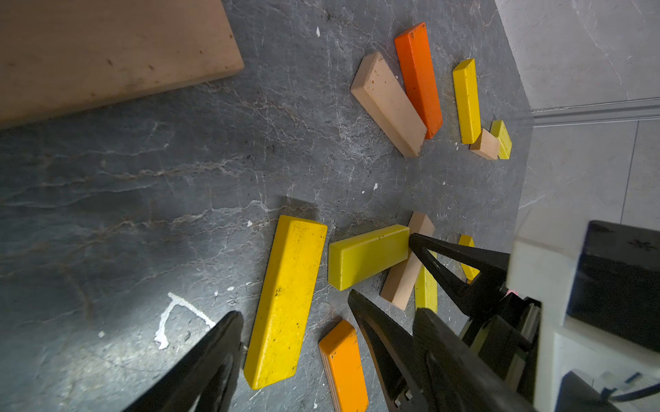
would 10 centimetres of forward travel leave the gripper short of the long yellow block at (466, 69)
Yes.
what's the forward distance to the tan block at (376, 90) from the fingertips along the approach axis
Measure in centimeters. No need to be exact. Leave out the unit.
11
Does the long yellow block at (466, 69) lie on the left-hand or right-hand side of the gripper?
right
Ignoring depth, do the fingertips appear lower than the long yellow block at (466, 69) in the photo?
Yes.
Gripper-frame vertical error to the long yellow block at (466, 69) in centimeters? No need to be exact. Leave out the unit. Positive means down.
-9
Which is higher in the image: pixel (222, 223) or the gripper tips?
Pixel (222, 223).
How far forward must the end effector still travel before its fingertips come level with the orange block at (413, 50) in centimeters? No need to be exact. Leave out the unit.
15
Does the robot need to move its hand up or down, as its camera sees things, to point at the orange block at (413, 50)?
up
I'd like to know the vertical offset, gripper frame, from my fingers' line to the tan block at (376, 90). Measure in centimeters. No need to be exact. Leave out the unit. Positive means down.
-8
